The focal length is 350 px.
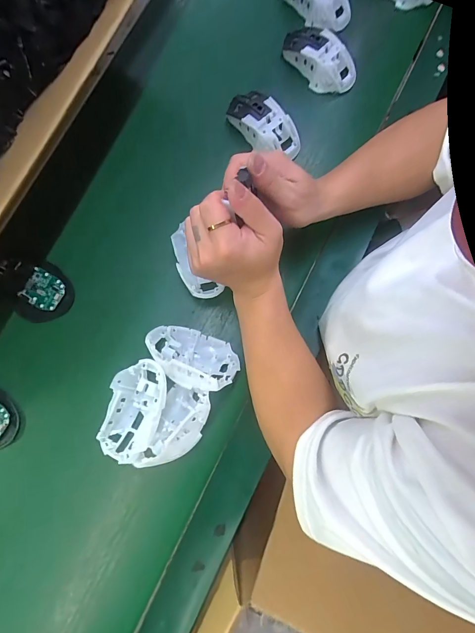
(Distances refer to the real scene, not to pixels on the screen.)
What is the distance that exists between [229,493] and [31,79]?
1.832 feet

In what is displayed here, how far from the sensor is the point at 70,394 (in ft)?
1.444

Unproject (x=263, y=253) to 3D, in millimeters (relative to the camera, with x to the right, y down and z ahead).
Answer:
(25, -60, 333)

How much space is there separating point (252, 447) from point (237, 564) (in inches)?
5.39

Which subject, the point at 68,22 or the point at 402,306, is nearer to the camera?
the point at 402,306

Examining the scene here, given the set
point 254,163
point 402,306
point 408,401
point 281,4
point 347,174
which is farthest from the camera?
point 281,4

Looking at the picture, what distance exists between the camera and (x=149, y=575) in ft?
1.337

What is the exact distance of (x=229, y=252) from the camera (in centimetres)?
31.6

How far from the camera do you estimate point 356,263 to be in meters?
0.459

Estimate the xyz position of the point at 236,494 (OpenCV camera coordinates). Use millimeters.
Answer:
(-1, 215, 420)

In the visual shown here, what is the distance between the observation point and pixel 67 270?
0.459m

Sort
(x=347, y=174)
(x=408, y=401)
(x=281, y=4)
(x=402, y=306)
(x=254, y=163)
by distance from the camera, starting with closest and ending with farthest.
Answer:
1. (x=408, y=401)
2. (x=402, y=306)
3. (x=254, y=163)
4. (x=347, y=174)
5. (x=281, y=4)

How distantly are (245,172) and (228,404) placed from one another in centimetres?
26.9

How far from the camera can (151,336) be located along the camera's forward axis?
41.6 cm

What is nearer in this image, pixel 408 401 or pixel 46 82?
pixel 408 401

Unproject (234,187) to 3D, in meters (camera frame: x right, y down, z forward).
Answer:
(-0.003, -0.112, 0.301)

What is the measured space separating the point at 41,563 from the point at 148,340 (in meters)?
0.295

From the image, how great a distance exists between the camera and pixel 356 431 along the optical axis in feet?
0.978

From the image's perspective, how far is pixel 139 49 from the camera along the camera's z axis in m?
0.511

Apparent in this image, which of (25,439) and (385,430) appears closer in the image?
(385,430)

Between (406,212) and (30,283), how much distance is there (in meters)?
0.578

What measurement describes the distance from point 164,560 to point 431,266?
1.404 ft

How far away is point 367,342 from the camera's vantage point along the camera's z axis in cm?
30.6
